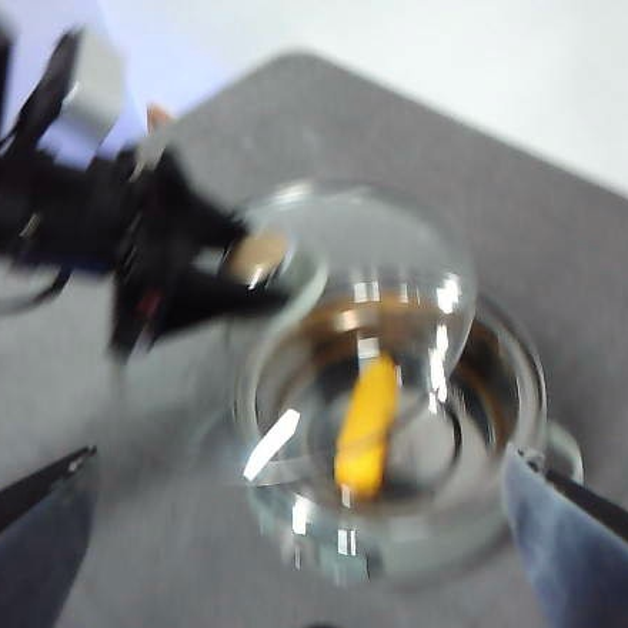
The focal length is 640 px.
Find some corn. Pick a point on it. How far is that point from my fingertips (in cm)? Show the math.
Where the fingertips would meet: pixel (313, 464), depth: about 13.4 cm
Corn: pixel (367, 426), depth: about 53.3 cm
Ahead = object depth - fingertip depth = 53.3 - 13.4 = 39.9 cm
Right of the fingertips: about 4.4 cm
Down from the fingertips: about 4.5 cm
Total distance = sqrt(ahead^2 + right^2 + down^2) = sqrt(39.9^2 + 4.4^2 + 4.5^2) = 40.4 cm
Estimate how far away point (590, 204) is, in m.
0.763
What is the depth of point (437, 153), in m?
0.844
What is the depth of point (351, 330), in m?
0.586
